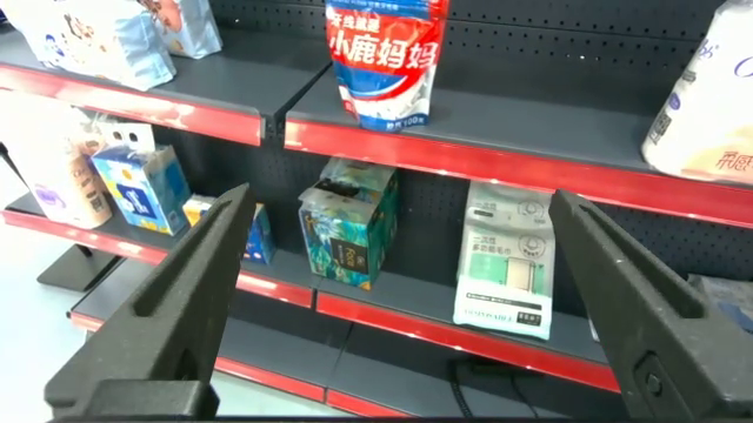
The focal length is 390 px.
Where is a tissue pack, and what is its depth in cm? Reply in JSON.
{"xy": [142, 174], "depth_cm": 74.9}
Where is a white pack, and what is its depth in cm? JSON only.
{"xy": [506, 268], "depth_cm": 71.1}
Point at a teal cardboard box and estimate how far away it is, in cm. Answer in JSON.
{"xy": [348, 209], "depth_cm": 65.6}
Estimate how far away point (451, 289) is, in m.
0.767
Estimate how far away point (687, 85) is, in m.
0.386
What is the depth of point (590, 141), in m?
0.466
